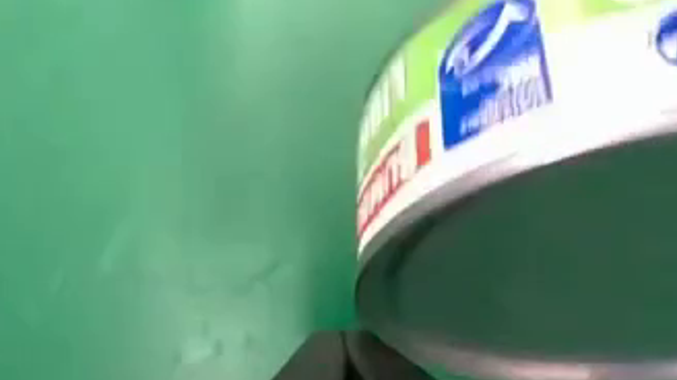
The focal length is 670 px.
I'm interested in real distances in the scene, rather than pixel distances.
<question>distance between pixel (147, 240) and pixel (15, 364)? Tell me briefly.</question>
<answer>Just about 0.031m.</answer>
<question>How do pixel (15, 364) and pixel (587, 77) compare, which is closer to the camera? Tell me briefly.</question>
<answer>Pixel (587, 77) is closer.</answer>
<question>What's the depth of pixel (494, 331) in this frame? Tell me briefly.</question>
<answer>It's about 0.111m away.</answer>
<question>Which of these two is further from the camera: pixel (207, 129), pixel (75, 321)? Tell me briefly.</question>
<answer>That would be pixel (207, 129).</answer>
<question>Looking at this photo, what's the depth of pixel (180, 91)? Tell me briefly.</question>
<answer>Somewhere near 0.137m.</answer>
<question>What's the camera's distance to pixel (147, 240)? Tell me briefly.</question>
<answer>That's 0.119m.</answer>
<question>Estimate the true distance between pixel (494, 331) and pixel (75, 321). Tell me briefly.</question>
<answer>0.070m or so.</answer>
<question>How much is the distance from pixel (587, 77) to pixel (180, 91)? Tell me briefly.</question>
<answer>Roughly 0.088m in a straight line.</answer>
